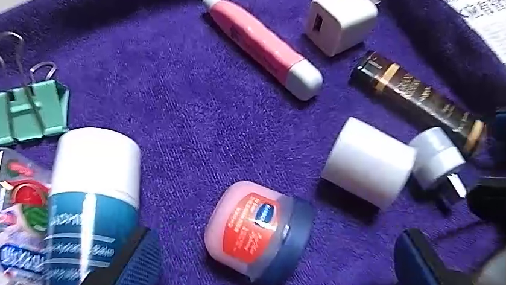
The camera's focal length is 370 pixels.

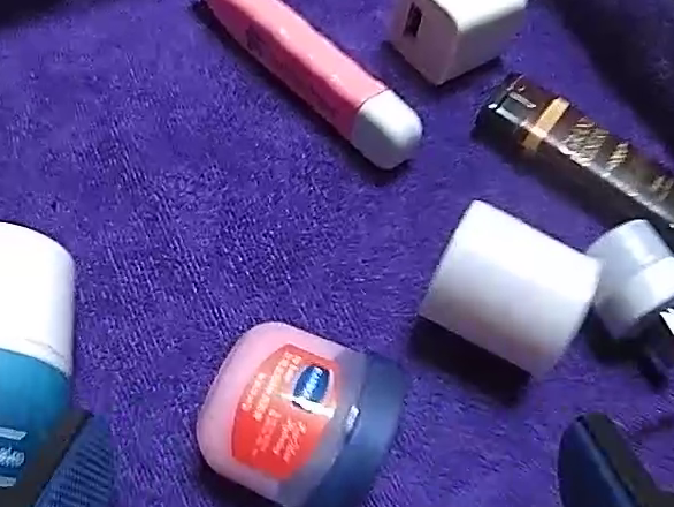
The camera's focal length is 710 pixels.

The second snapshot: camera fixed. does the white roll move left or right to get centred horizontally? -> left
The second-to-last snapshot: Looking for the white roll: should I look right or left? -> right
